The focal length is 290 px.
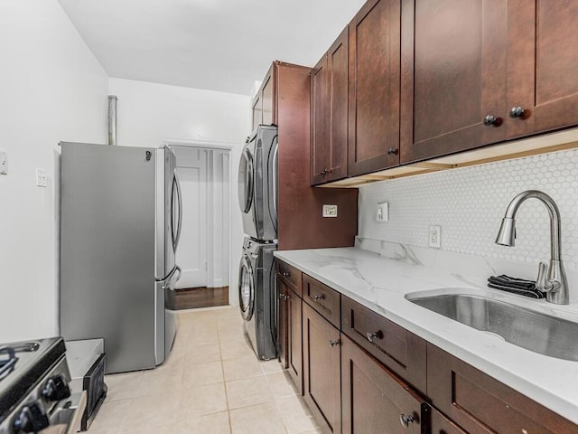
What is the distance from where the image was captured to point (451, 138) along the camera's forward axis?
3.30 ft

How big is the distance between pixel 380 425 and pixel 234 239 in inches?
111

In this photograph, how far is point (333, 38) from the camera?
95.9 inches

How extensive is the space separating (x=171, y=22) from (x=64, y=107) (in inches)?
40.9

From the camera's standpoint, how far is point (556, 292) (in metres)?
0.96

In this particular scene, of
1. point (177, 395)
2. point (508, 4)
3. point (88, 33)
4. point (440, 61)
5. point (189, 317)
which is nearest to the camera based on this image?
point (508, 4)

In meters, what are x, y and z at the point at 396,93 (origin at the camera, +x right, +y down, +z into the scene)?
(0.47, -0.55, 1.27)

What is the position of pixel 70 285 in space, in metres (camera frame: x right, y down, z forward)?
(-1.54, 0.48, 2.02)

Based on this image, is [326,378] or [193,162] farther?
[193,162]

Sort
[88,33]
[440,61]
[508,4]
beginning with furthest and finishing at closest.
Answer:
1. [88,33]
2. [440,61]
3. [508,4]

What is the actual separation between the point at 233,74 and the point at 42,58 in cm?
165

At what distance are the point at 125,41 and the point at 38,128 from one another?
1215 millimetres

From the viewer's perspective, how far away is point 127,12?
84.0 inches

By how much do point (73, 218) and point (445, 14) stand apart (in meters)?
2.43

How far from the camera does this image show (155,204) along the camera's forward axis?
2.12m

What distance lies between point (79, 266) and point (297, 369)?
1.68m

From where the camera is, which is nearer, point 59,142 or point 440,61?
point 440,61

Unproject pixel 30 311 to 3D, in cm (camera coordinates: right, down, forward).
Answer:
(-153, 56, 169)

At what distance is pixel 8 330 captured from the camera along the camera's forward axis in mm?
1512

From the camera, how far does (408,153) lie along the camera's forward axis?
3.97 ft

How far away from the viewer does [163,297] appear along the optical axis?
86.8 inches

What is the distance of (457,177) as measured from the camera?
1.43 meters

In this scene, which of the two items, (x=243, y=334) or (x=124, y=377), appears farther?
(x=243, y=334)
